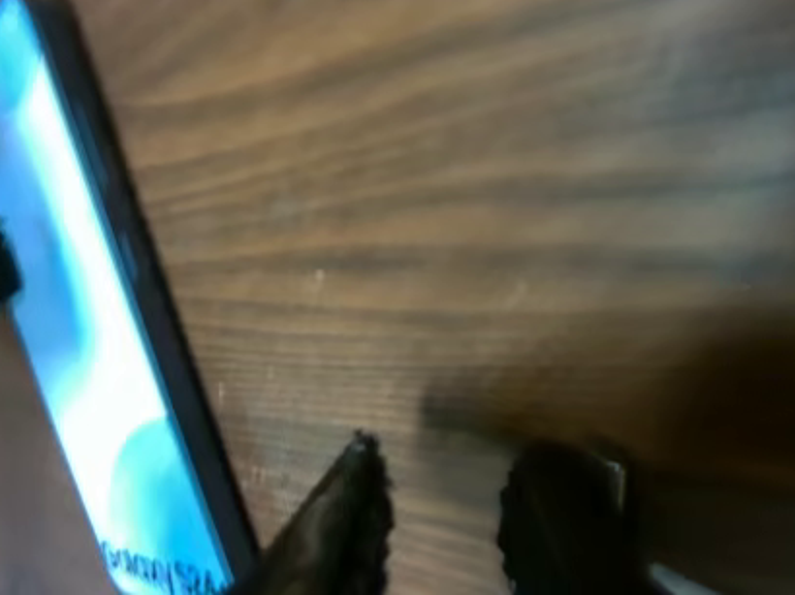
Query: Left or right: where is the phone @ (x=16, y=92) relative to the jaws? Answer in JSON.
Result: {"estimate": "left"}
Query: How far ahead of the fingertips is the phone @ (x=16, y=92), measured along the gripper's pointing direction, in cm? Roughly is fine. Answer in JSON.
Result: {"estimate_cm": 7}
